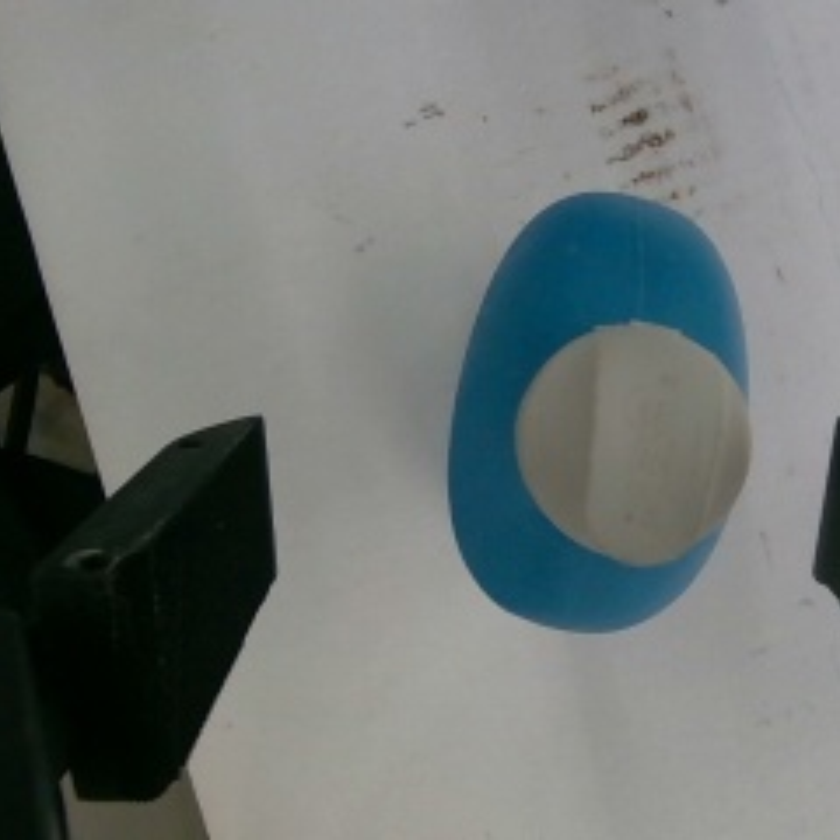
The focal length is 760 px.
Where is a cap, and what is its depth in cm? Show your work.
Location: (635, 449)
Opposite edges: (529, 387), (736, 490)
Size in pixels = √((736 - 529)² + (490 - 387)²) = 231 px
Physical size ≈ 3.1 cm
Depth = focal length · physical size / size in pixels = 760 · 3.1 / 231 = 10.2 cm
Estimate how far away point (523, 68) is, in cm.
29.8
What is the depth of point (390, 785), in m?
0.288
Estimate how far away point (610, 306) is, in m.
0.123
